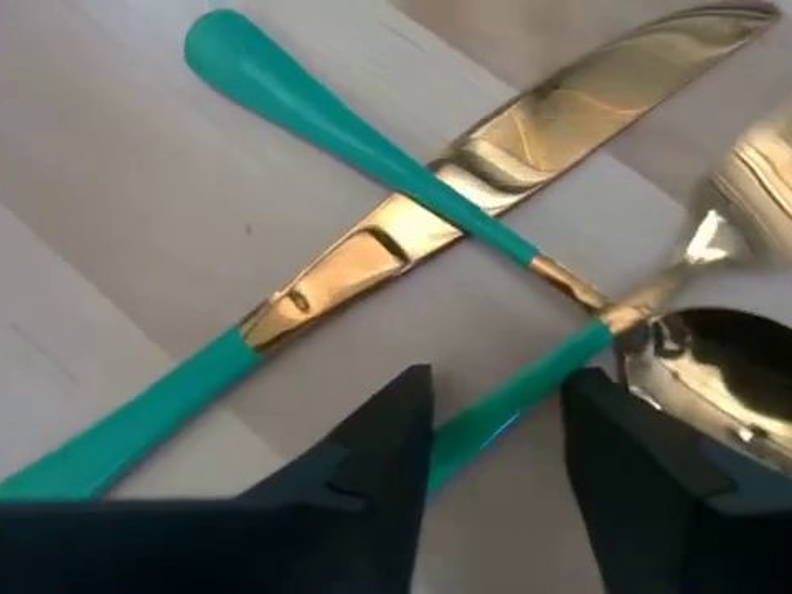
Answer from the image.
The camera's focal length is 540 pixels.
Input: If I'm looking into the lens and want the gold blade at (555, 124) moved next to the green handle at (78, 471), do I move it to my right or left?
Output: right
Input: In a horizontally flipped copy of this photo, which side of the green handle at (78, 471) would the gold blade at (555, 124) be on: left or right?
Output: left
